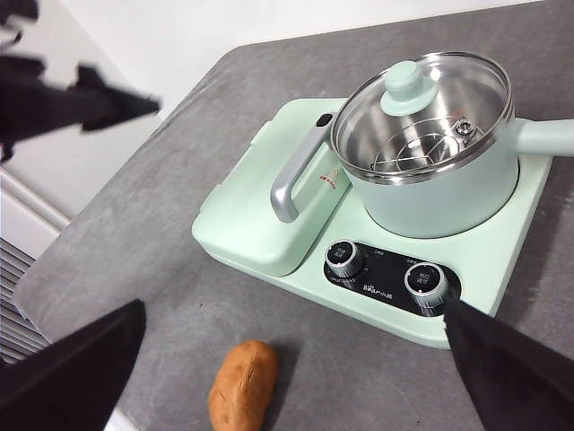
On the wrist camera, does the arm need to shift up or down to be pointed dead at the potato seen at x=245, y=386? down
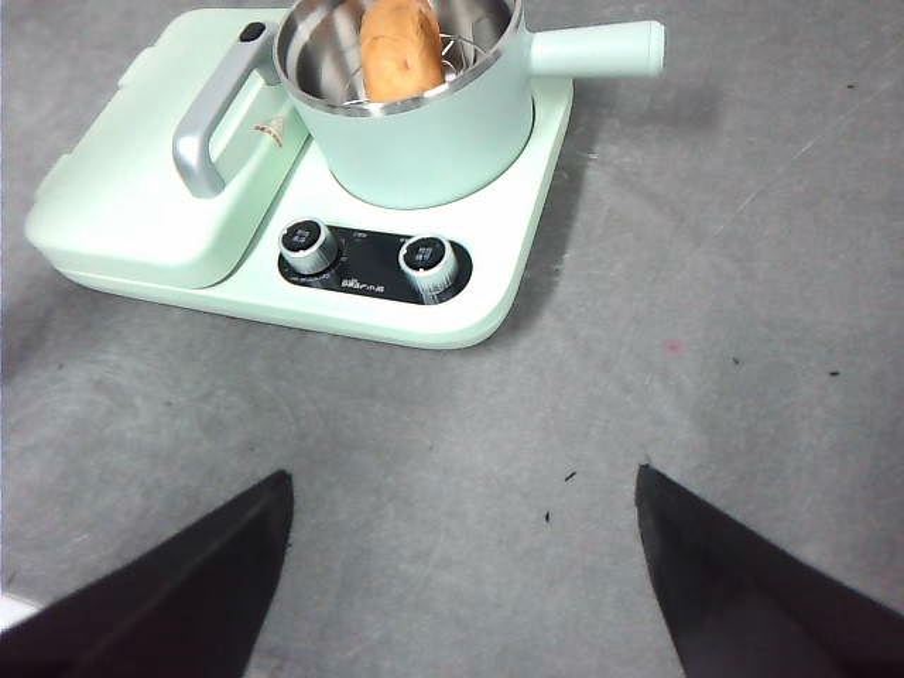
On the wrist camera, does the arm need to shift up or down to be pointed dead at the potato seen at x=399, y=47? up
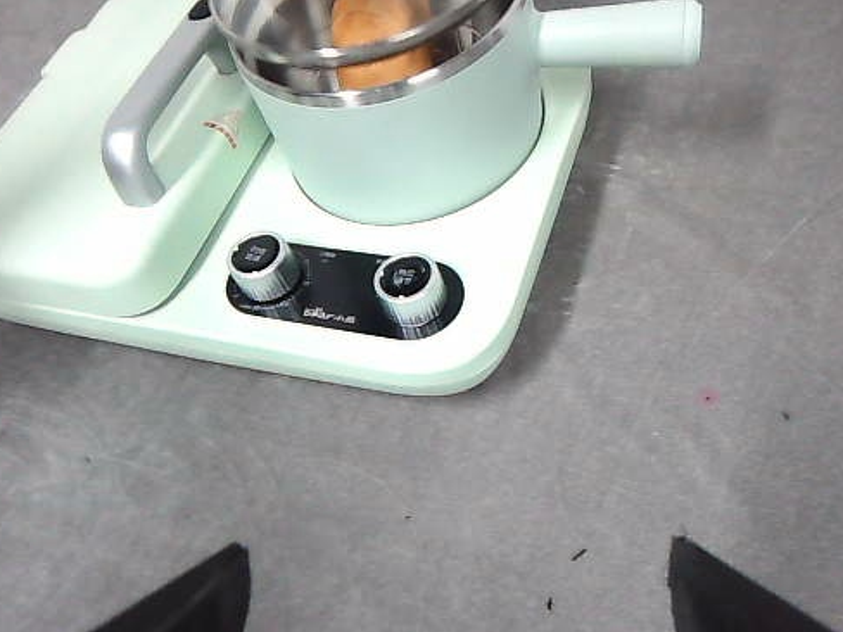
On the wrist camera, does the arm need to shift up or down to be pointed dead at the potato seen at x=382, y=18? up
